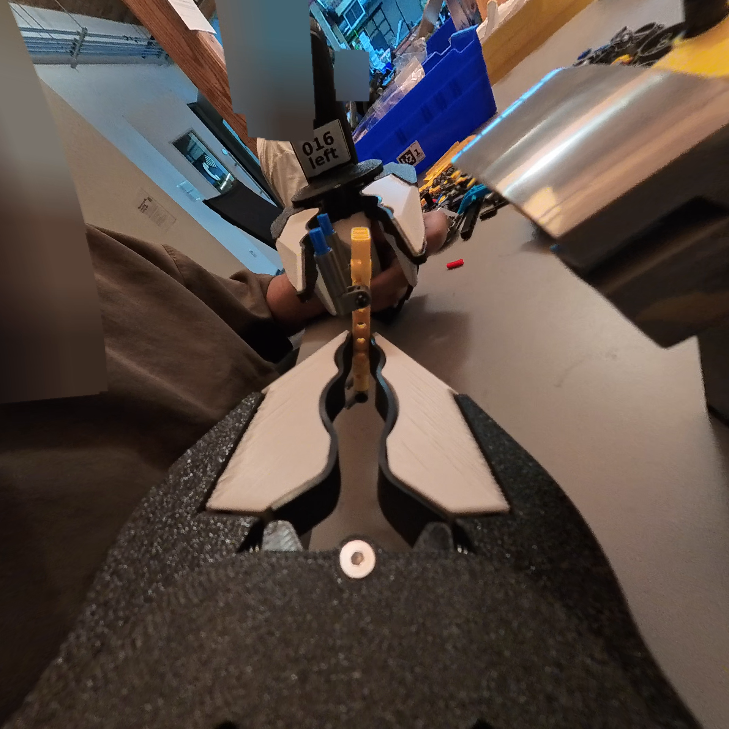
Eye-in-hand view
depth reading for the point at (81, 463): 18.6 cm
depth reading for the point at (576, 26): 47.3 cm
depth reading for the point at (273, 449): 7.7 cm
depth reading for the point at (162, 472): 21.9 cm
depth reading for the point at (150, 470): 21.3 cm
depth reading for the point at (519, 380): 17.1 cm
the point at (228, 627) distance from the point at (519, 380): 16.8 cm
